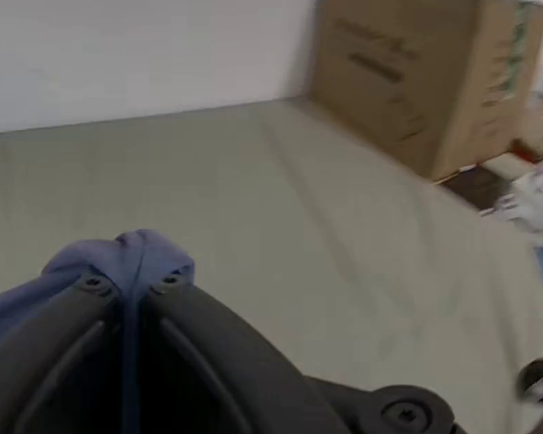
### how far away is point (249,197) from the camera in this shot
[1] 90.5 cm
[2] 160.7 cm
[1] 90.5 cm

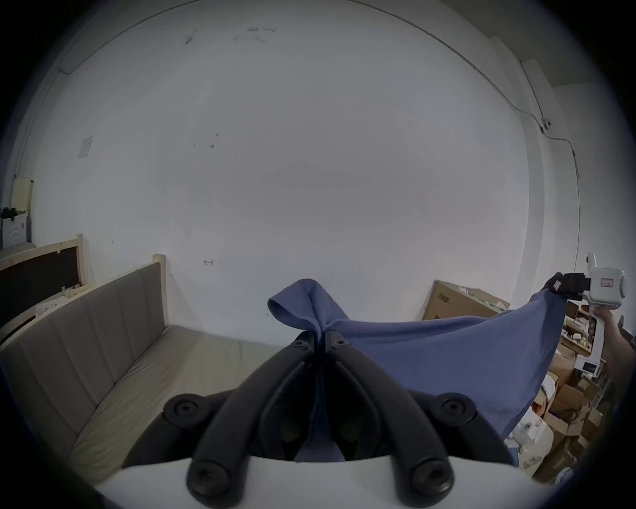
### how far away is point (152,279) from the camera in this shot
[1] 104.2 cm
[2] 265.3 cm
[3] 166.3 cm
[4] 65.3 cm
[4] 65.3 cm

